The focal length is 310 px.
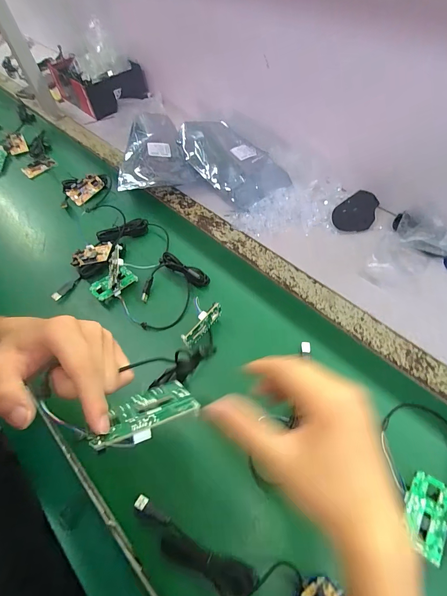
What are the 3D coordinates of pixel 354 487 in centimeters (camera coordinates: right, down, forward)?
(8.0, 11.6, 18.7)

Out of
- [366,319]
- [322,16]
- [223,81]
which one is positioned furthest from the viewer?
[223,81]

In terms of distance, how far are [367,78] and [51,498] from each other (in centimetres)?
84.4

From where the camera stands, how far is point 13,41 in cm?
91.6

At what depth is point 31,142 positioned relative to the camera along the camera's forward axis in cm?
90.7

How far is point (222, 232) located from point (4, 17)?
926 millimetres

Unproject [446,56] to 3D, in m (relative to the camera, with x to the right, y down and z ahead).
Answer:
(0.349, -0.378, 0.482)

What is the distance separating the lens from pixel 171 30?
0.985 m

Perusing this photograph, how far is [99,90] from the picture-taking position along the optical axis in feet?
3.120

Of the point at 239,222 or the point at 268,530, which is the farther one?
the point at 239,222

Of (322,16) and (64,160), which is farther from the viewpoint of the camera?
(64,160)

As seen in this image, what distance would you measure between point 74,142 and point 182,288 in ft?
2.179

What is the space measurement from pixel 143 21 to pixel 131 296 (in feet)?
3.294

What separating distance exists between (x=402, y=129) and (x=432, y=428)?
1.849ft

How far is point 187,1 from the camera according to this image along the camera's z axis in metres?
0.830

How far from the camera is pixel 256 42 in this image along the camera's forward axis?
2.474ft

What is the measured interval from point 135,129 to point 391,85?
0.599 m

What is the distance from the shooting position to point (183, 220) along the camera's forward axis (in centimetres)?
66.5

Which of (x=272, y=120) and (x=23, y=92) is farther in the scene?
(x=23, y=92)

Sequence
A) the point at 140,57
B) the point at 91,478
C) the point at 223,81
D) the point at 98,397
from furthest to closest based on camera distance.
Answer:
the point at 140,57, the point at 223,81, the point at 91,478, the point at 98,397

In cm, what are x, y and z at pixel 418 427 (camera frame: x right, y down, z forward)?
(26.0, 17.3, 41.0)

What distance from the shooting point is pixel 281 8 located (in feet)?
2.100

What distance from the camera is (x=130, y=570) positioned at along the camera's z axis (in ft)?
1.141
